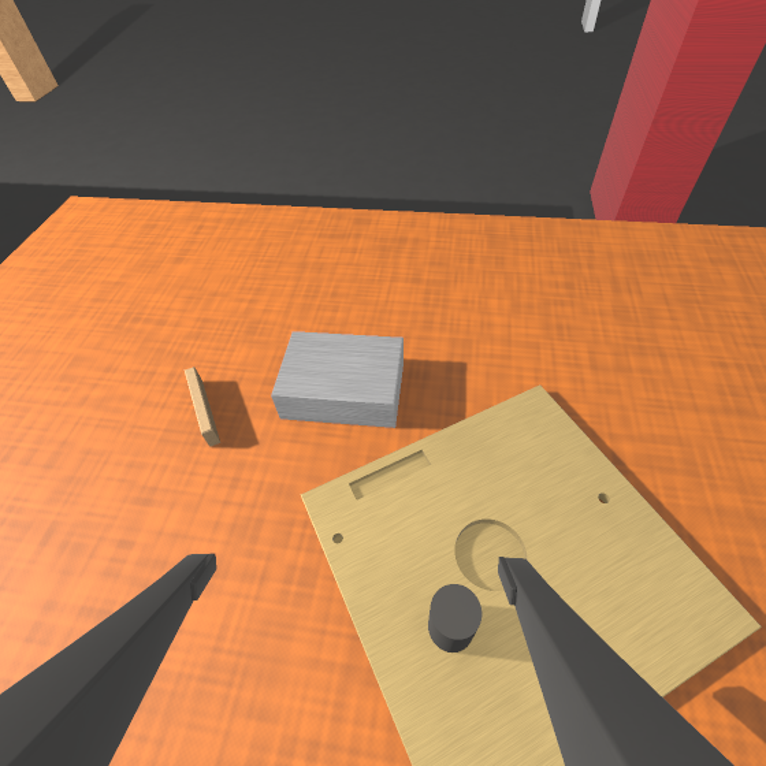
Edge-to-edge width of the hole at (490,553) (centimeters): 3.7
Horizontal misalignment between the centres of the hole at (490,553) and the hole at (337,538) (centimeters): 8.1
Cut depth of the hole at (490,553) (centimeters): 0.6
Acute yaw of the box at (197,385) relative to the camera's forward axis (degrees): 22
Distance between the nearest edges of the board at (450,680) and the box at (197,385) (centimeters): 7.0
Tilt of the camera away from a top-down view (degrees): 38
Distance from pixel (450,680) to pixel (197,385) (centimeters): 22.7
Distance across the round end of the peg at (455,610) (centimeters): 2.2
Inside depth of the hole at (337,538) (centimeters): 0.5
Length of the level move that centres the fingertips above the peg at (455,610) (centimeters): 3.6
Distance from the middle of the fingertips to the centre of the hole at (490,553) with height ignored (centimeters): 7.0
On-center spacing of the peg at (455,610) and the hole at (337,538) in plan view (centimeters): 7.2
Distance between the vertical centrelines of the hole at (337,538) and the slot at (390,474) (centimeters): 4.7
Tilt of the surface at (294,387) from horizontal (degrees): 0
